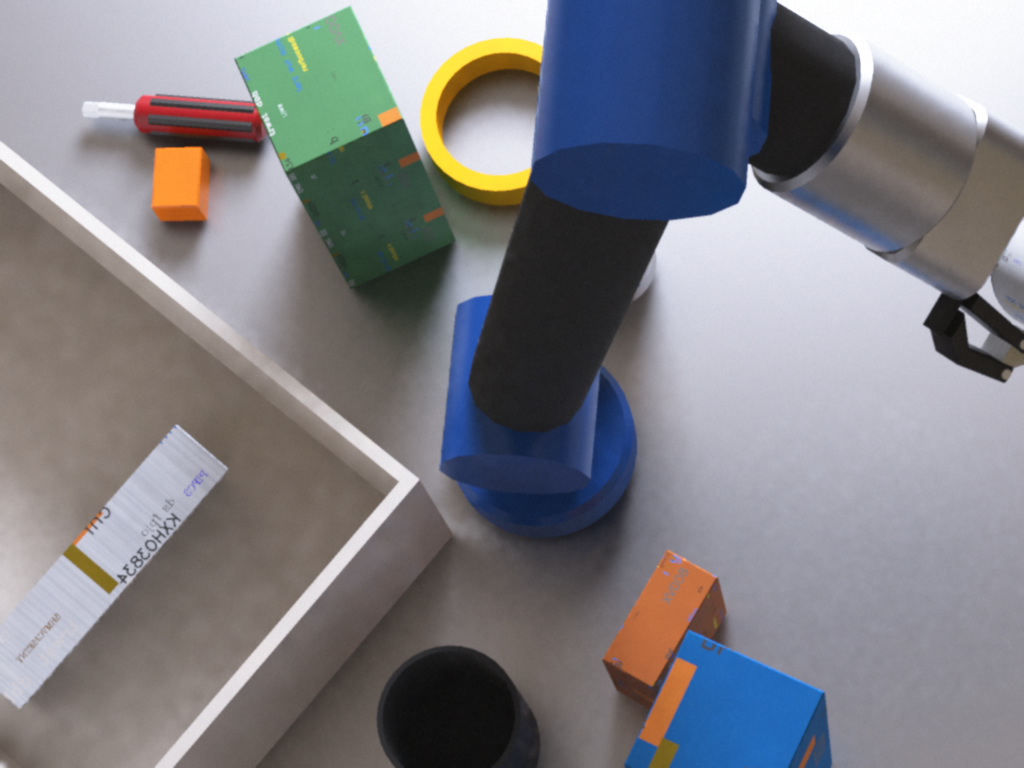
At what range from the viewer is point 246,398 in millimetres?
1587

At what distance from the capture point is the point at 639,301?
1577mm

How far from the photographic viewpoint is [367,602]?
1501 mm

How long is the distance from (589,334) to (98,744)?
0.45 metres

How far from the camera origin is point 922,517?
152.0cm

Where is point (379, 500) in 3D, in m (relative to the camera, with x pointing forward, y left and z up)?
(1.559, 0.074, -0.065)

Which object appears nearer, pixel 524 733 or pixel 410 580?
pixel 524 733

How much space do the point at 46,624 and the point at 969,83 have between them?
60.2cm

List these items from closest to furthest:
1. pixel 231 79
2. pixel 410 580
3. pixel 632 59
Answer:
pixel 632 59 < pixel 410 580 < pixel 231 79

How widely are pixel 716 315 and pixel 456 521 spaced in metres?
0.19

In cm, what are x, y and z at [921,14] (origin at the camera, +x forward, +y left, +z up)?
(160.6, -23.7, 21.4)

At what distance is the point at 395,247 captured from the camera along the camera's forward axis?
1572 millimetres

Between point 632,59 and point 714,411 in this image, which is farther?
point 714,411

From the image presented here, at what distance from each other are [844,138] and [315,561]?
553mm

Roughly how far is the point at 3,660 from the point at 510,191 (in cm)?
38.9

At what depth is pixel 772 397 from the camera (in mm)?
1551

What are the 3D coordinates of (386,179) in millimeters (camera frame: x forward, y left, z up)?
(1484, 67, 109)

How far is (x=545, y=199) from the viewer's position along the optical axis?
111.7 cm

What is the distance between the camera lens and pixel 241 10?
1.66 metres

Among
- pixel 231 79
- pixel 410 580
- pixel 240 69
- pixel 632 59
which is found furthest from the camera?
pixel 231 79

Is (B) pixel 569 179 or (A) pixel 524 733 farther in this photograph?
(A) pixel 524 733

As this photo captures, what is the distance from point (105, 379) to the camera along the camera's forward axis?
1.60m

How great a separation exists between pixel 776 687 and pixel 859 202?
27.7cm
